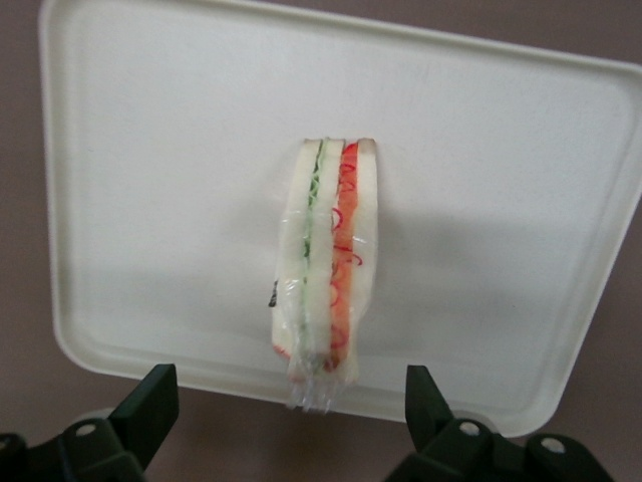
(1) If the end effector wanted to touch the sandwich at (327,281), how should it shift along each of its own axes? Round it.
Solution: 0.01 metres to the right, then 0.03 metres up, then 0.04 metres forward.
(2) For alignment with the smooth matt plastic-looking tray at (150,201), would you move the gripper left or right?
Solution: Left.
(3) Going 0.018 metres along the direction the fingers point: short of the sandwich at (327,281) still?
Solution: Yes.
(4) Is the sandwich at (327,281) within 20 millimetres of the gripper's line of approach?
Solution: No.
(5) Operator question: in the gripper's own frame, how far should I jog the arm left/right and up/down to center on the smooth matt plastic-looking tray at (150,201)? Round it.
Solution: 0.11 metres to the left, then 0.06 metres up.
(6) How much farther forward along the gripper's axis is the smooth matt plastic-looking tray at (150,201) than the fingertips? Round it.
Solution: Roughly 0.12 metres.
